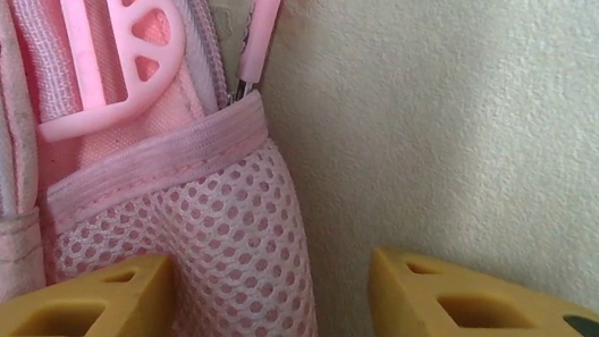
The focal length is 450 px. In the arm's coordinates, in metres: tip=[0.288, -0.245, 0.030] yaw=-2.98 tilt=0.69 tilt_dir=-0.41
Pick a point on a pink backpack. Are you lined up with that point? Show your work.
Pink backpack: at (78, 141)
Spot straight below the gripper: (274, 275)
Error right in the picture ≈ -0.030 m
Error up in the picture ≈ 0.029 m
Picture right, in the arm's axes = (cos(yaw), sin(yaw)) = (cos(-2.98), sin(-2.98)) = (-0.987, -0.161)
Picture up, in the arm's axes = (-sin(yaw), cos(yaw)) = (0.161, -0.987)
Move = error right × picture right + error up × picture up = -0.030 × (-0.987, -0.161) + 0.029 × (0.161, -0.987) = (0.034, -0.024) m
New position = tip + move = (0.288, -0.245) + (0.034, -0.024) = (0.322, -0.269) m
Distance to move = √(0.034² + (-0.024)²) = 0.042 m
Lined up (within 0.02 m)? 0.042 ≥ 0.02, so no
